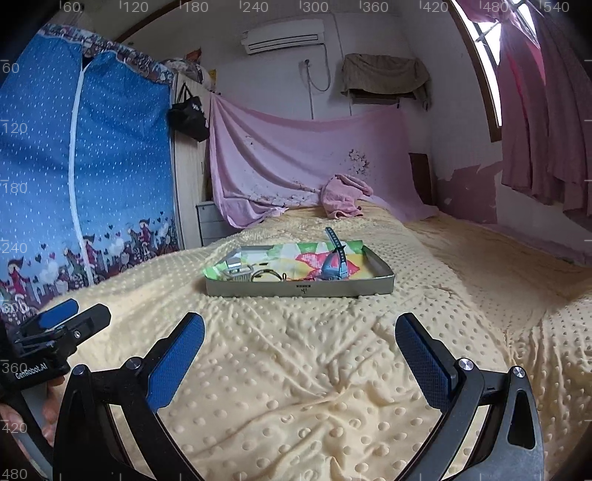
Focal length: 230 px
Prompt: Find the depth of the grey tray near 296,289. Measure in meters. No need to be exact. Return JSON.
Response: {"value_m": 0.38}

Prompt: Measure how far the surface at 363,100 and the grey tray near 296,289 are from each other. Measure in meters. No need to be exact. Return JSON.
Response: {"value_m": 1.95}

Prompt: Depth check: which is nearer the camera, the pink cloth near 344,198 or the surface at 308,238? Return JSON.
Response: {"value": "surface at 308,238"}

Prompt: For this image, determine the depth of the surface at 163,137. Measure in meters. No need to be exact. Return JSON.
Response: {"value_m": 1.09}

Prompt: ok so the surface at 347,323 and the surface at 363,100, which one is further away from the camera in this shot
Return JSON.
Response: {"value": "surface at 363,100"}

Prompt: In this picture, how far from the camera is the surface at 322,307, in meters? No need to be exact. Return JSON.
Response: {"value_m": 0.35}

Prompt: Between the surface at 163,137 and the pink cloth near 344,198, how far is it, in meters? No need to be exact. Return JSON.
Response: {"value_m": 1.20}

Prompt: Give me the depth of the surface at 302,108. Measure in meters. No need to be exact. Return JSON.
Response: {"value_m": 1.73}

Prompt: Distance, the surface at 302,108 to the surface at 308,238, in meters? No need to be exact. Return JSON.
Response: {"value_m": 1.50}

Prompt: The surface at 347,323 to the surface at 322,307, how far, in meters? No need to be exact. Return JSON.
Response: {"value_m": 0.07}

